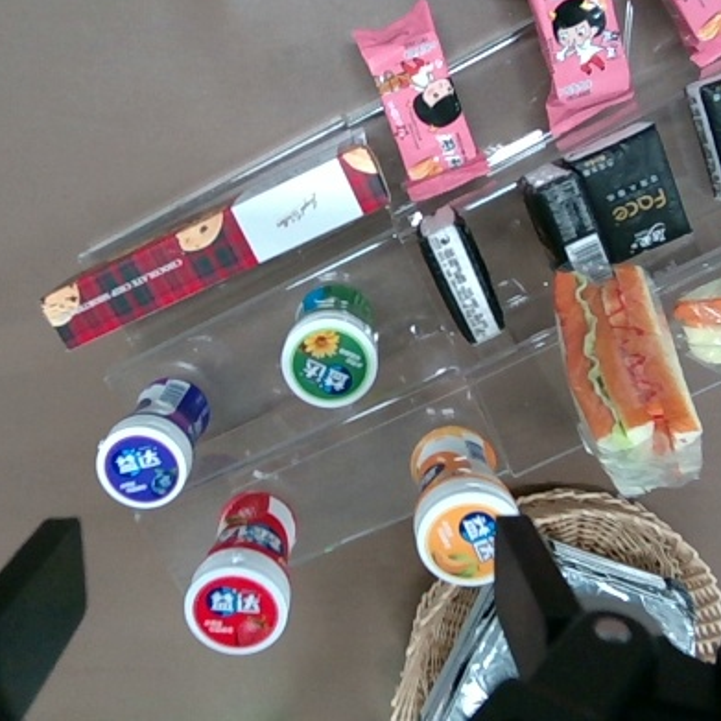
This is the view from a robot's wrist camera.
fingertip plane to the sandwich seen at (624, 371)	19 cm.
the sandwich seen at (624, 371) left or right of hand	Right.
